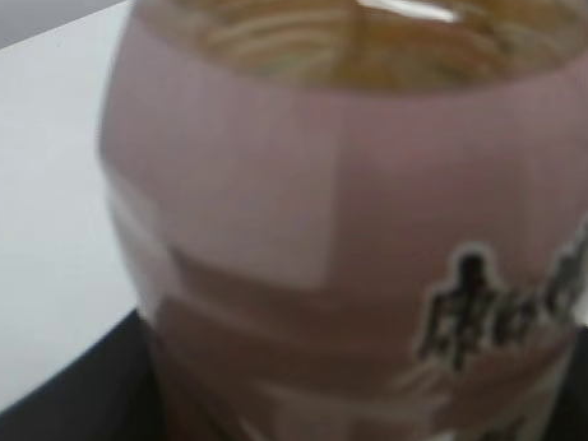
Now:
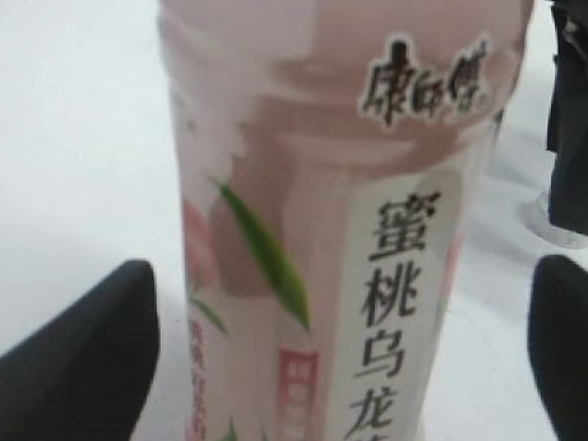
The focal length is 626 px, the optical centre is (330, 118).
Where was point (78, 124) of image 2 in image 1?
[53, 212]
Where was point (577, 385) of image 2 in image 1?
on the gripper
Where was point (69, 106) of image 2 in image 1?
[42, 192]
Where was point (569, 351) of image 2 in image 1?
on the gripper
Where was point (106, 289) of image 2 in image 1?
on the gripper
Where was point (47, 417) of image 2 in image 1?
on the gripper
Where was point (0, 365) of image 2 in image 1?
on the gripper
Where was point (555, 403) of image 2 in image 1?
on the gripper
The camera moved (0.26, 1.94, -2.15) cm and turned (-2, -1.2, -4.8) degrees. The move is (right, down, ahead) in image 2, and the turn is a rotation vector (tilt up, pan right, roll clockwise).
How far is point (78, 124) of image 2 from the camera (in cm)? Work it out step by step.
Same point in image 1: (53, 212)
Lens distortion: small
Corrected for the turn = (53, 212) rotated by (2, 1.2, 4.8) degrees = (64, 166)
Parallax in y = 166 − 124 = 42 px
Pixels from centre = 166 − 118 = 48 px
Depth = (focal length × move down − pixels from centre × move ahead) / parallax = (626 × 1.94 − 48 × (-2.15)) / 42 = (1214.44 − (-103.2)) / 42 = 1317.64 / 42 = 31.4 cm
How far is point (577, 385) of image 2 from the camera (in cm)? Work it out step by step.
Same point in image 1: it moves with the camera, so can't triangulate
Depth by eye ≈ 10.0 cm
